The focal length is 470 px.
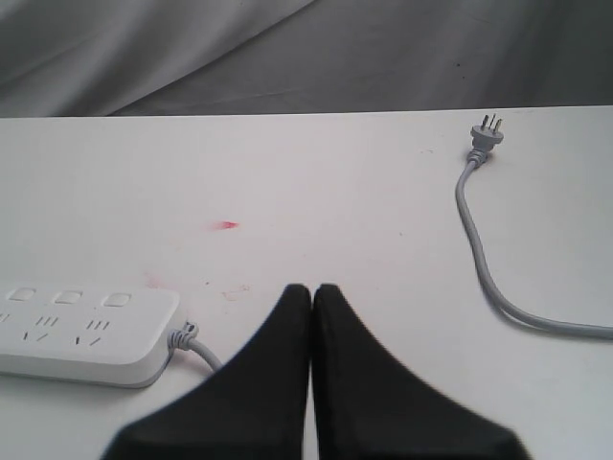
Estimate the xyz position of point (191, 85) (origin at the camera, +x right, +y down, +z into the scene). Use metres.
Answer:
(-0.310, -0.336, 1.285)

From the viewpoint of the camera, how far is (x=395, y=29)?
3.741ft

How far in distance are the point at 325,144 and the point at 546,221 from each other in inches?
10.93

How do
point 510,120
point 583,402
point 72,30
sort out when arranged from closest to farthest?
point 583,402 < point 510,120 < point 72,30

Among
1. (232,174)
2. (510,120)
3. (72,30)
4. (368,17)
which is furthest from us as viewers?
(72,30)

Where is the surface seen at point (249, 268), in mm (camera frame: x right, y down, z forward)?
(-49, 52, 413)

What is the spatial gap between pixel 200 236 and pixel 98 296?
0.123 meters

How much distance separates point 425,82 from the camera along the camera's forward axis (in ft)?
3.936

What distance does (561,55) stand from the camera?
1.109 meters

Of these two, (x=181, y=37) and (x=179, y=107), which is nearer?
(x=181, y=37)

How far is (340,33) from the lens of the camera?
1.160 metres

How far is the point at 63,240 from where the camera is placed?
0.481 meters

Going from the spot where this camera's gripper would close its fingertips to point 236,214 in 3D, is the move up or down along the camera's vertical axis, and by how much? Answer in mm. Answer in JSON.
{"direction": "up", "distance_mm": 29}

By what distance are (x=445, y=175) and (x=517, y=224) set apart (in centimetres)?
10.4

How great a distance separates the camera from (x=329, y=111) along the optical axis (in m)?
1.281

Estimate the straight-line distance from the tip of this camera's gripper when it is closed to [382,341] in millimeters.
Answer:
227

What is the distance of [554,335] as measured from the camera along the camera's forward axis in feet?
1.062

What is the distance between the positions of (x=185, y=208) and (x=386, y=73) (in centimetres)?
84.4

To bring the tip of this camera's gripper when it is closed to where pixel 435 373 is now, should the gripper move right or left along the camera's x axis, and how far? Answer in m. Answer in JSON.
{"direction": "right", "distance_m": 0.083}

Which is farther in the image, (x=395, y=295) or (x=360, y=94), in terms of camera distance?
(x=360, y=94)

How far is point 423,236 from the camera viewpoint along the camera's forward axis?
42.6 cm

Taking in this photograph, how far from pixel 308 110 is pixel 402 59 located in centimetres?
27.6

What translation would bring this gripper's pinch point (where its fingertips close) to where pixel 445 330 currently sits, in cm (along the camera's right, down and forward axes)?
(9.8, 5.2, 21.6)

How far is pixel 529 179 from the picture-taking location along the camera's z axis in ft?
1.597

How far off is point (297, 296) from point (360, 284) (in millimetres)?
280

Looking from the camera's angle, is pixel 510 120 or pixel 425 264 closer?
pixel 425 264

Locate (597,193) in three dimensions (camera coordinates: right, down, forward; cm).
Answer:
(27.9, -1.6, 45.6)
